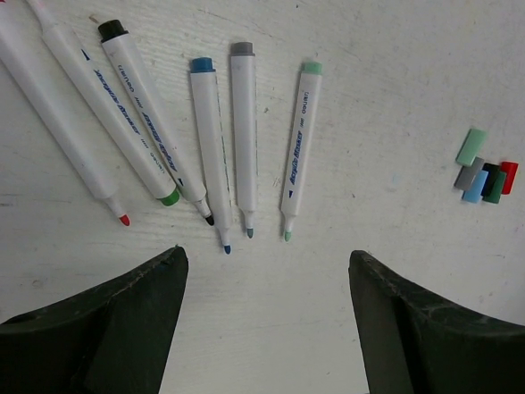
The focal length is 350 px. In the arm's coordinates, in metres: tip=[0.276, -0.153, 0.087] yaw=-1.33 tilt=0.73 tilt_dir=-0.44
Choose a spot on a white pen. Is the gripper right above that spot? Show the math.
White pen: at (203, 75)
Spot straight below the gripper: (214, 213)
Offset right in the picture ≈ -0.003 m
Offset up in the picture ≈ 0.074 m
Picture right, in the arm's axes = (cos(yaw), sin(yaw)) = (cos(-1.33), sin(-1.33)) = (0.238, -0.971)
Picture up, in the arm's axes = (-sin(yaw), cos(yaw)) = (0.971, 0.238)
Move = offset right × picture right + offset up × picture up = -0.003 × (0.238, -0.971) + 0.074 × (0.971, 0.238) = (0.071, 0.021) m
Goal = tip + move = (0.276, -0.153) + (0.071, 0.021) = (0.347, -0.132) m
Distance to move = √(0.071² + 0.021²) = 0.074 m
Lined up (within 0.02 m)? 0.074 ≥ 0.02, so no
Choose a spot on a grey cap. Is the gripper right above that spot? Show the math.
Grey cap: at (243, 48)
Spot straight below the gripper: (214, 213)
Offset right in the picture ≈ 0.020 m
Offset up in the picture ≈ 0.088 m
Picture right, in the arm's axes = (cos(yaw), sin(yaw)) = (cos(-1.33), sin(-1.33)) = (0.238, -0.971)
Picture up, in the arm's axes = (-sin(yaw), cos(yaw)) = (0.971, 0.238)
Move = offset right × picture right + offset up × picture up = 0.020 × (0.238, -0.971) + 0.088 × (0.971, 0.238) = (0.090, 0.002) m
Goal = tip + move = (0.276, -0.153) + (0.090, 0.002) = (0.366, -0.151) m
Distance to move = √(0.090² + 0.002²) = 0.090 m
Lined up (within 0.02 m)? 0.090 ≥ 0.02, so no
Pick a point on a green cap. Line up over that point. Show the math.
Green cap: at (170, 200)
Spot straight below the gripper: (214, 213)
Offset right in the picture ≈ -0.025 m
Offset up in the picture ≈ 0.011 m
Picture right, in the arm's axes = (cos(yaw), sin(yaw)) = (cos(-1.33), sin(-1.33)) = (0.238, -0.971)
Picture up, in the arm's axes = (-sin(yaw), cos(yaw)) = (0.971, 0.238)
Move = offset right × picture right + offset up × picture up = -0.025 × (0.238, -0.971) + 0.011 × (0.971, 0.238) = (0.005, 0.027) m
Goal = tip + move = (0.276, -0.153) + (0.005, 0.027) = (0.281, -0.126) m
Distance to move = √(0.005² + 0.027²) = 0.027 m
Lined up before moving (within 0.02 m)? 0.027 ≥ 0.02, so no
